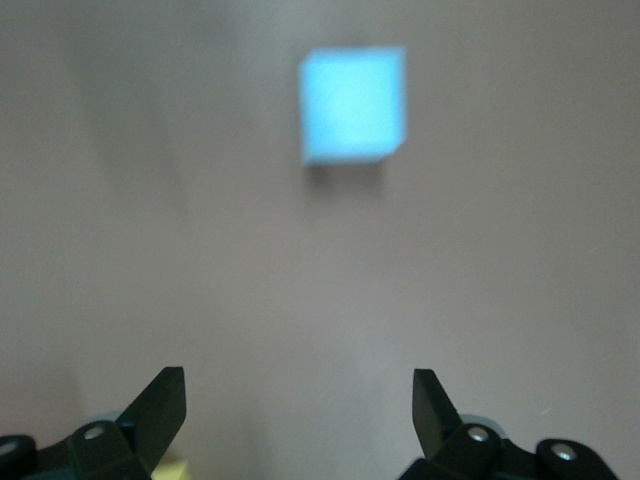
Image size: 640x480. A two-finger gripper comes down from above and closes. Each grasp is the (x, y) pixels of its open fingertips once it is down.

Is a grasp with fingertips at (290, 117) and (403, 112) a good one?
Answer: Yes

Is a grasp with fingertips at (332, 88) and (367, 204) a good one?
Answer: No

